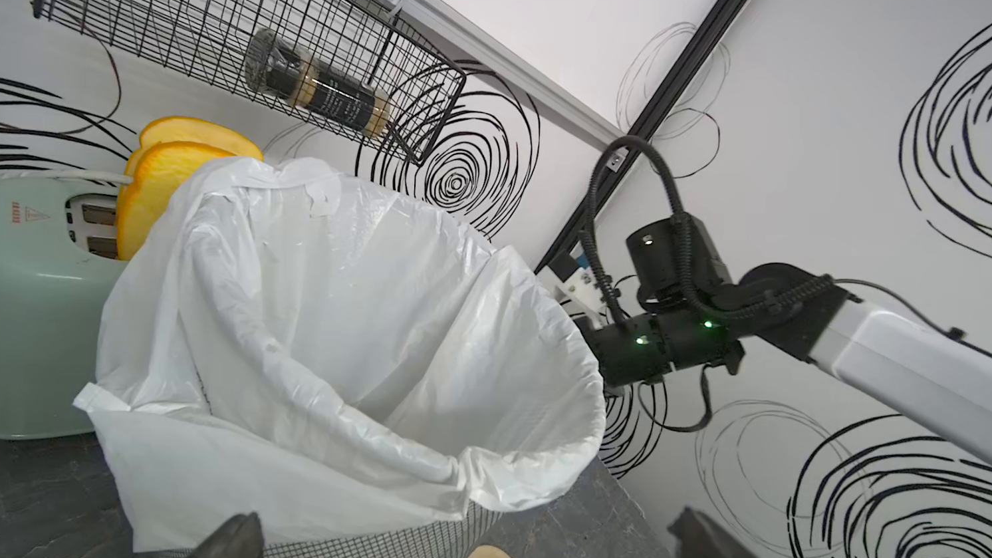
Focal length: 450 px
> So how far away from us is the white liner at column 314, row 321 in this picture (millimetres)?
361
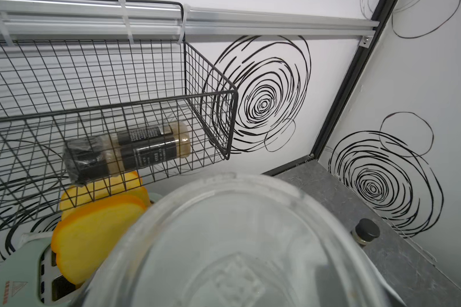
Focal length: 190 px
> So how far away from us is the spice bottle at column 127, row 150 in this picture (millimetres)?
179
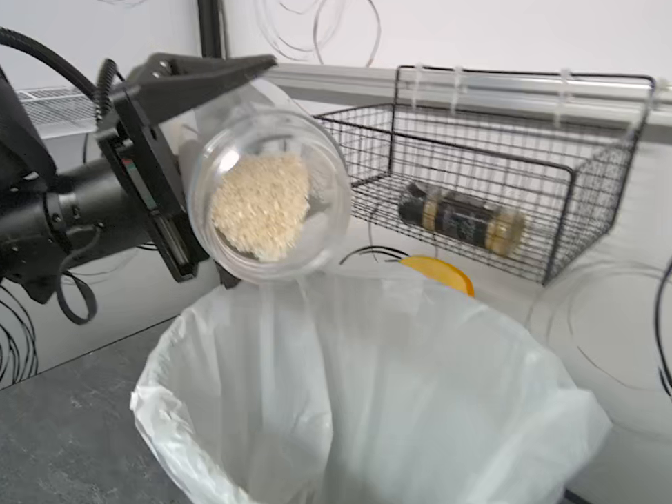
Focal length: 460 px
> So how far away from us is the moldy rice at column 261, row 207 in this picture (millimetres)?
226
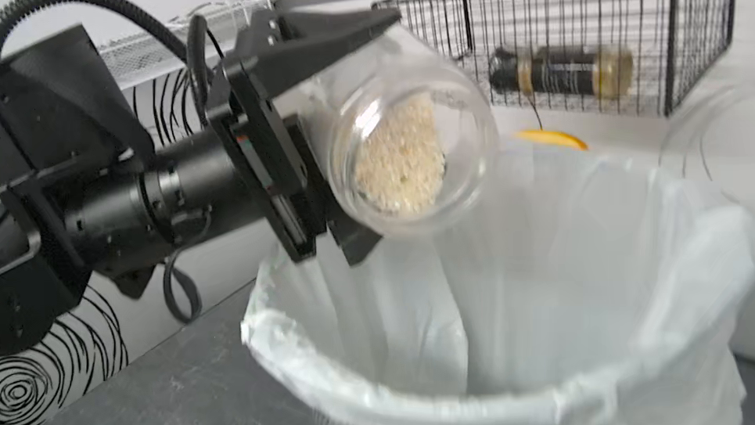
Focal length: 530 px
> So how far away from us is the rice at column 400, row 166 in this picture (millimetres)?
249
